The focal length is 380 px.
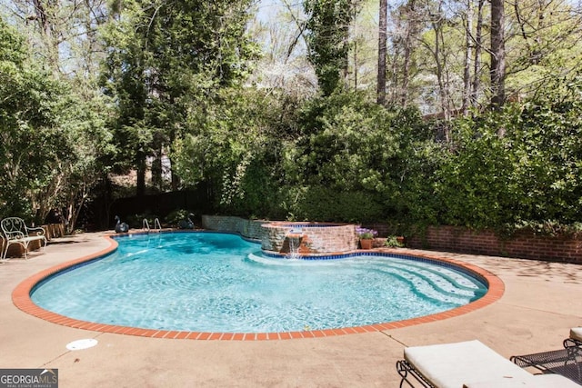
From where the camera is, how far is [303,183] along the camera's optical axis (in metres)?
12.5

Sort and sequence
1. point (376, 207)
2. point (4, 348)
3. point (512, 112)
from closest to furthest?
point (4, 348) < point (512, 112) < point (376, 207)

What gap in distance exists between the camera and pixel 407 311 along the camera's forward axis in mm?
5812

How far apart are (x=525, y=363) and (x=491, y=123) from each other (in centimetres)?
776

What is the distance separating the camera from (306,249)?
32.9ft

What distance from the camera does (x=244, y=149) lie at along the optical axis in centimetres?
1457

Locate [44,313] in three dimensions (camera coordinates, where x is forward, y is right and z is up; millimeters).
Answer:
(4613, -3030, -1473)

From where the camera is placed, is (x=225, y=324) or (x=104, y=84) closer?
(x=225, y=324)

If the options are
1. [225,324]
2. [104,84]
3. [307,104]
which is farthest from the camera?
[104,84]

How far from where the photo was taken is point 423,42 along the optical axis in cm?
1298

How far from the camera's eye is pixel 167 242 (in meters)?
14.6

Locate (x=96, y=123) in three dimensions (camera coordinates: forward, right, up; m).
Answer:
(12.04, -6.22, 2.27)

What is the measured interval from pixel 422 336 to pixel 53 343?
360 centimetres

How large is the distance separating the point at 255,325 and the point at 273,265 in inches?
164

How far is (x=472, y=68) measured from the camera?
19.2 metres

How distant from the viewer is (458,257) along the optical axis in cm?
837

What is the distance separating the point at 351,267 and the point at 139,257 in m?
6.36

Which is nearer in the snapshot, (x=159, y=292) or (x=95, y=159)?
(x=159, y=292)

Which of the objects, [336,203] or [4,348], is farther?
[336,203]

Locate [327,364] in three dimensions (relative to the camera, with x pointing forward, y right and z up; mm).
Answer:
(3084, 302, -1403)

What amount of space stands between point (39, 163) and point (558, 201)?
13.0 m

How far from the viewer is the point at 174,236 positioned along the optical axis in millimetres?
15891

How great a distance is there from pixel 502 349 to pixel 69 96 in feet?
38.1
